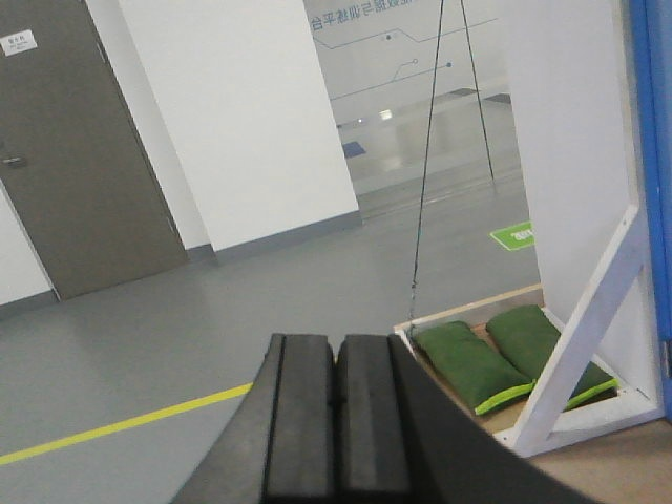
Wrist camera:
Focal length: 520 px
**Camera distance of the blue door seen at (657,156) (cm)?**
101.4 centimetres.

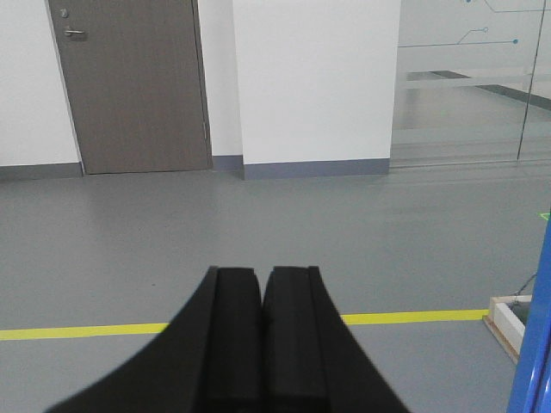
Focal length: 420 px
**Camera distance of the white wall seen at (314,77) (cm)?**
250.8 centimetres.

